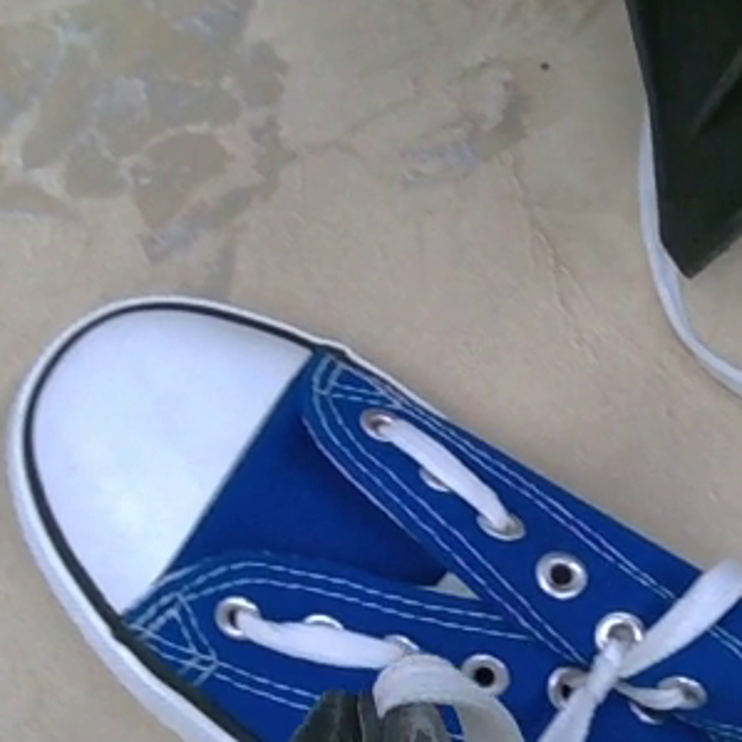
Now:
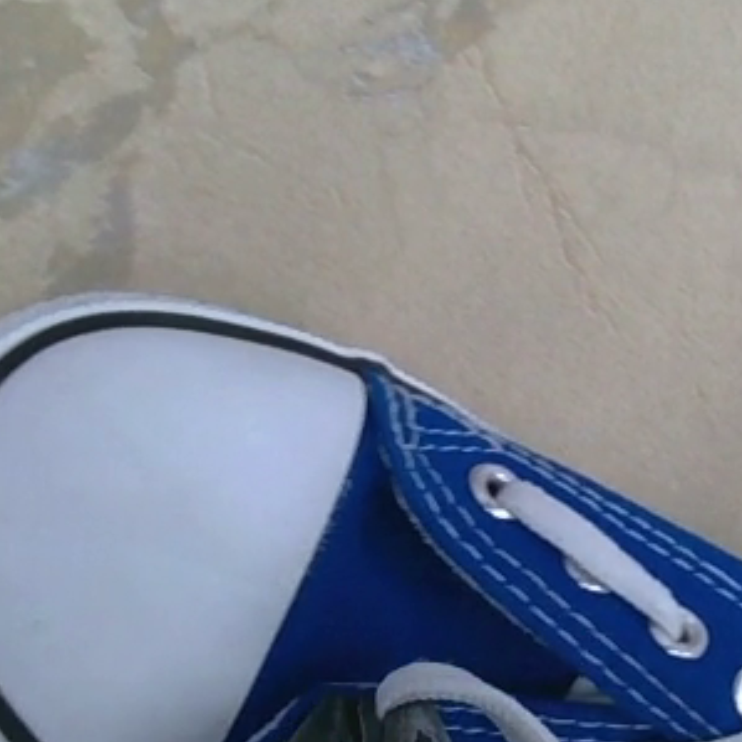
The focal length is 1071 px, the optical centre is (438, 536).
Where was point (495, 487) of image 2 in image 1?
[379, 423]
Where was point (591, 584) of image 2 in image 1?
[437, 485]
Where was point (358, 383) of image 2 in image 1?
[307, 355]
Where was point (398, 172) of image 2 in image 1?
[430, 239]
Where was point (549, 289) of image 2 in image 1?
[541, 325]
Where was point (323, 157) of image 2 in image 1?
[375, 228]
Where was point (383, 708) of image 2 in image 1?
on the gripper
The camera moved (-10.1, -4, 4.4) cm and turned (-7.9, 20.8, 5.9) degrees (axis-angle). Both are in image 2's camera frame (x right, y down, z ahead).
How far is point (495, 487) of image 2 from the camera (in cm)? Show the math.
Match in image 1: (379, 423)
Lens distortion: small
Without the rotation = (379, 423) rotated by (7.9, -20.8, -5.9) degrees = (-67, 280)
Disparity in x = -67 − 495 = -562 px
Pixels from centre = -67 − 438 = -505 px
Depth = (focal length × move right − pixels from centre × move ahead) / disparity = (1071 × (-10.1) − (-505) × 4.4) / (-562) = (-10817.1 − (-2222)) / (-562) = -8595.1 / (-562) = 15.3 cm
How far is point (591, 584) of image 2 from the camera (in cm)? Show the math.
Match in image 1: (437, 485)
Lens distortion: small
Without the rotation = (437, 485) rotated by (7.9, -20.8, -5.9) degrees = (12, 346)
Disparity in x = 12 − 591 = -579 px
Pixels from centre = 12 − 438 = -426 px
Depth = (focal length × move right − pixels from centre × move ahead) / disparity = (1071 × (-10.1) − (-426) × 4.4) / (-579) = (-10817.1 − (-1874.4)) / (-579) = -8942.7 / (-579) = 15.4 cm
